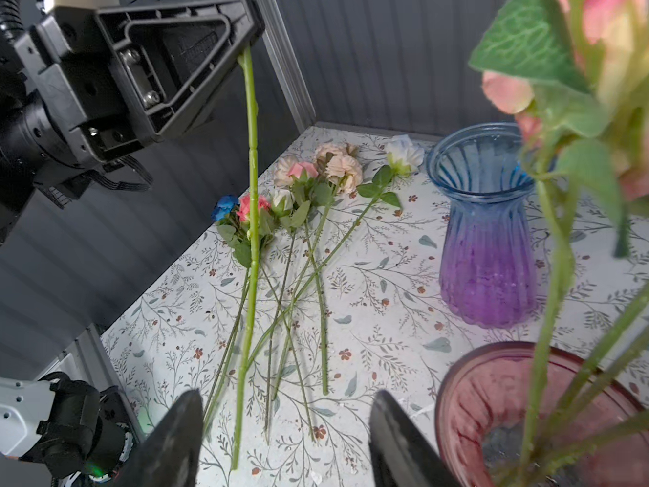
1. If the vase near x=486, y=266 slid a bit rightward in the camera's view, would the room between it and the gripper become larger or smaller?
Larger
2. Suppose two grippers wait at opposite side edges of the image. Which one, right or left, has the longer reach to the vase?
Left
